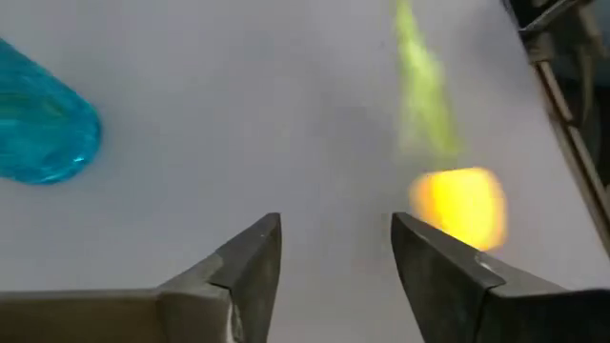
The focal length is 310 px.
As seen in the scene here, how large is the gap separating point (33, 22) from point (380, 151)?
24.5 centimetres

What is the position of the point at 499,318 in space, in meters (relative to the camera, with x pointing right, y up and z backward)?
(0.034, -0.025, -0.054)

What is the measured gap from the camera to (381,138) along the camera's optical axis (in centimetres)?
20.7

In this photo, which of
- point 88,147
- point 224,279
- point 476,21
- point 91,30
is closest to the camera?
point 224,279

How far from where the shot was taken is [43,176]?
6.77 inches

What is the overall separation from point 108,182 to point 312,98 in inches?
5.42

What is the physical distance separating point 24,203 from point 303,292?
0.561 ft

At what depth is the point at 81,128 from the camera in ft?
0.561

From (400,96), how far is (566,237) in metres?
0.144

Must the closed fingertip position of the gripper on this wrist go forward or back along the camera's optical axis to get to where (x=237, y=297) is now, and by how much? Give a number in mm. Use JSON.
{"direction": "back", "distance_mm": 48}

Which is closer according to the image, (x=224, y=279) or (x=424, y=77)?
(x=224, y=279)

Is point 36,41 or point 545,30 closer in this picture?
point 36,41

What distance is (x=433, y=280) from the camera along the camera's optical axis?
3.03 inches

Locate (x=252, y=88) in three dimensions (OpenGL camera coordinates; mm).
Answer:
(-37, 58, -207)

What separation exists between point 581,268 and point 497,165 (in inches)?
3.30

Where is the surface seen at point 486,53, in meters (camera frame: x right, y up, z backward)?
(0.132, 0.089, -0.227)

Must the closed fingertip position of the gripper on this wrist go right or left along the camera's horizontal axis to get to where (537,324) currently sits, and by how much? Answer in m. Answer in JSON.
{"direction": "right", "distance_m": 0.025}

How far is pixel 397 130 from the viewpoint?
209 millimetres

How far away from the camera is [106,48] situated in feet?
0.667

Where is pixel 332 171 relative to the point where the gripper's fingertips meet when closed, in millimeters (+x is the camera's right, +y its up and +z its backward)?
(5, 21, -90)

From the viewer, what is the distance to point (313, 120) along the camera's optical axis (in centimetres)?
20.6

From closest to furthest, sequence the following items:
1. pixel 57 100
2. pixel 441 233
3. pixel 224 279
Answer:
pixel 224 279, pixel 441 233, pixel 57 100

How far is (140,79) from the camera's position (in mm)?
201

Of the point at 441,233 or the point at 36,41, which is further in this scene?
the point at 36,41

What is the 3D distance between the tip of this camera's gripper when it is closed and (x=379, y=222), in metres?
0.093

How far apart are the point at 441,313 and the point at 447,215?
0.139 m

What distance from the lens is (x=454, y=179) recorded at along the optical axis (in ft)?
0.672
